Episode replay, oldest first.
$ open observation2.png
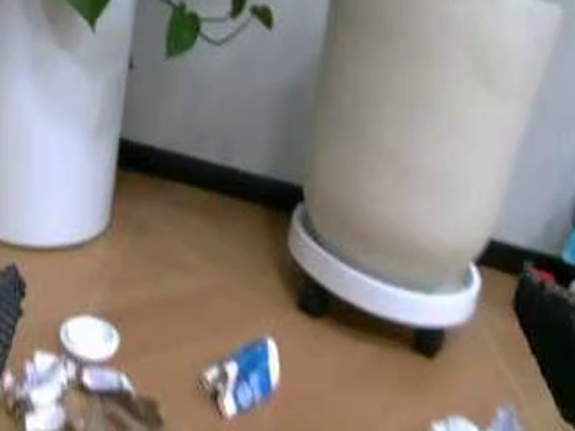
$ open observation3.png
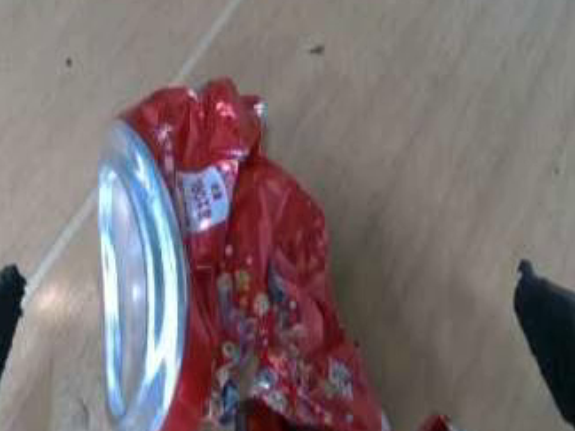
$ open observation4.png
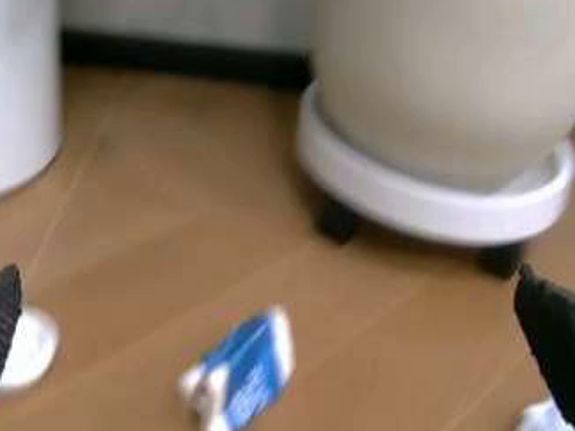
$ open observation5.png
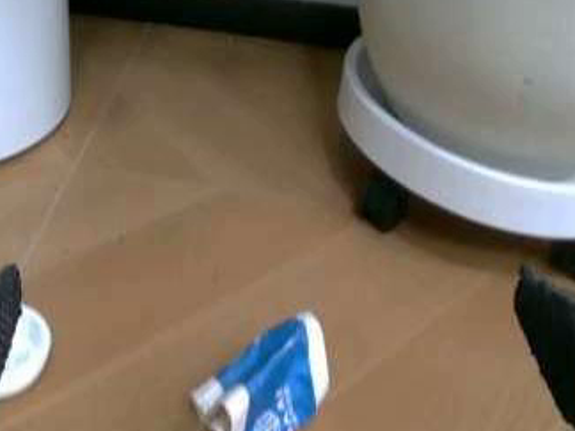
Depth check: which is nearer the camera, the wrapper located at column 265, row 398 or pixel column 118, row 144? It's the wrapper located at column 265, row 398.
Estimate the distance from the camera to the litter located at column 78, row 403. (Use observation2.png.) Close to 73.4 cm.
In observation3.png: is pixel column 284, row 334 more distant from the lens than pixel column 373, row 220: Nope
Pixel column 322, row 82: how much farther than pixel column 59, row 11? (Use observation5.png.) Depth difference is 24.3 cm.
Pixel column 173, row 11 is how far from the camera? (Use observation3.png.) 17.9 cm or so.
